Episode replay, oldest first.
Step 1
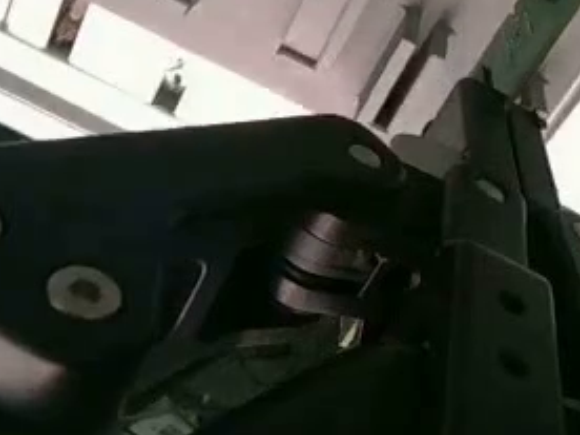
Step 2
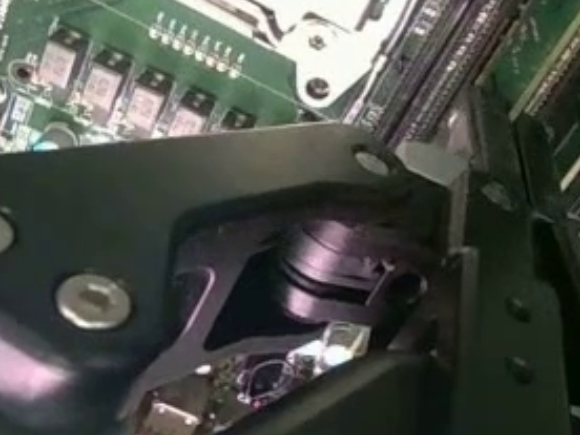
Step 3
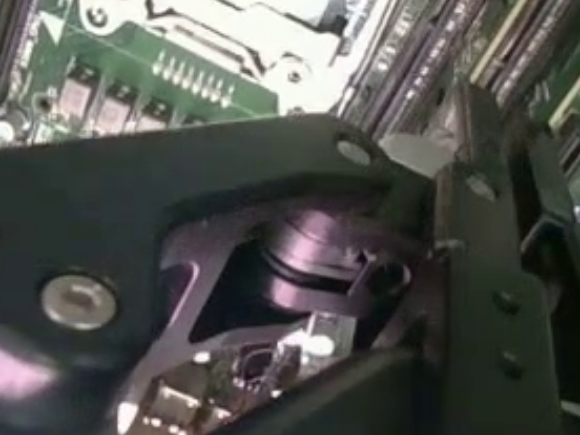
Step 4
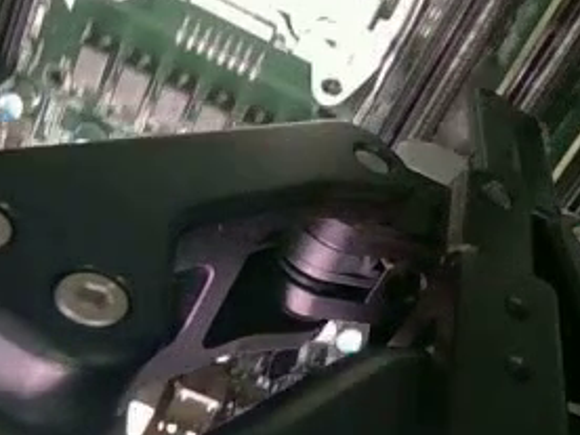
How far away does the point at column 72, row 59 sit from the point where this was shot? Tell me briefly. Around 21.7 centimetres.
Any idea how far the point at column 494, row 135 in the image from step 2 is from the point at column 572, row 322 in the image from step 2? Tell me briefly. Looks like 4.8 centimetres.
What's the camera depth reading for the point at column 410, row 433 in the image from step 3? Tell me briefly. Maybe 7.9 centimetres.
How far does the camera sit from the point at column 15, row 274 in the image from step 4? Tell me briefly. Somewhere near 7.7 centimetres.
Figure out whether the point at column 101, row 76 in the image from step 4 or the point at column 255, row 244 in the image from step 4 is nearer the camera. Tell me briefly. The point at column 255, row 244 in the image from step 4 sits closer.
